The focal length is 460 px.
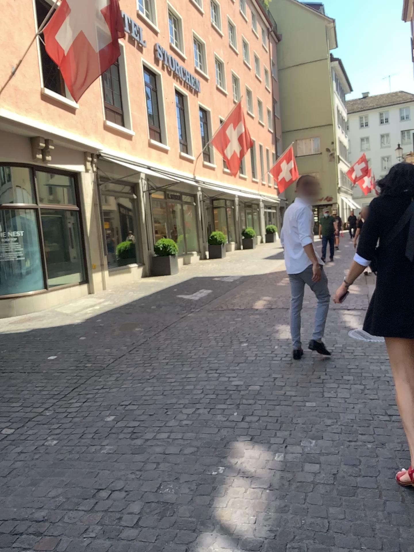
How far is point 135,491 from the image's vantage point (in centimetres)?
241

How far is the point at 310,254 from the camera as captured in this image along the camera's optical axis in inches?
172

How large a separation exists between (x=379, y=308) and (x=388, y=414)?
3.71 ft

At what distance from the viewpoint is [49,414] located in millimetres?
3688

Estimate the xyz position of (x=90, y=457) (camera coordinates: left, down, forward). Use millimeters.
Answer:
(726, 1132, 2861)

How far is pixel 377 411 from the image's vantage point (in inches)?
126

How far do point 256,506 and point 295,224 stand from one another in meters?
2.66

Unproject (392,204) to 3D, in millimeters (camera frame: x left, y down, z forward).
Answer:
(-971, -366, 2430)

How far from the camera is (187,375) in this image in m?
4.29

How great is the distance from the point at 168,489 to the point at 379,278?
1556 mm

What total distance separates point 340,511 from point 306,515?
17 centimetres

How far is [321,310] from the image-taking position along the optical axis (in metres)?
4.38

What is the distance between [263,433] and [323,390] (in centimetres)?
89

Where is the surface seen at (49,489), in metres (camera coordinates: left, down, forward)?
(0.87, 1.18, 2.54)

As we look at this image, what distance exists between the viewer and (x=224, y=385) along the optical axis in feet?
12.9

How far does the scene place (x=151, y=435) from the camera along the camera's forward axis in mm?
3066

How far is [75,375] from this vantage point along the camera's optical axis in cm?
467
